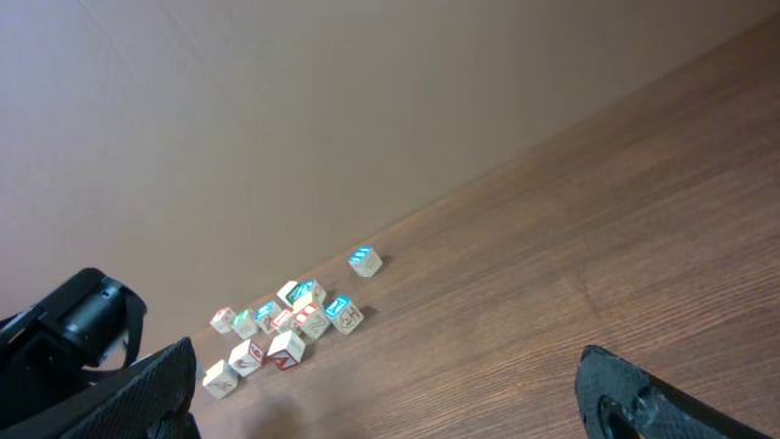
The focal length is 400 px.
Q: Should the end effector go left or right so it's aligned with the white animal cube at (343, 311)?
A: left
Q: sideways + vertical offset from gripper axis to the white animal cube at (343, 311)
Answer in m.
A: left by 0.052 and down by 0.217
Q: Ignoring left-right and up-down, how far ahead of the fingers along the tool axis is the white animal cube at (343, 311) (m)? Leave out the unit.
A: 0.301
